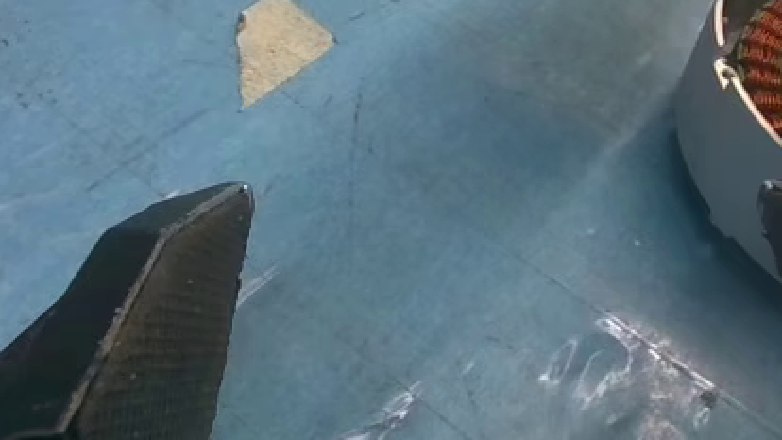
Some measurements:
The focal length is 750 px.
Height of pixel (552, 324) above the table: 0.0 inches
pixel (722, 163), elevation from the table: 0.8 inches
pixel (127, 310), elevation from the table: 2.2 inches
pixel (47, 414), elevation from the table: 2.4 inches
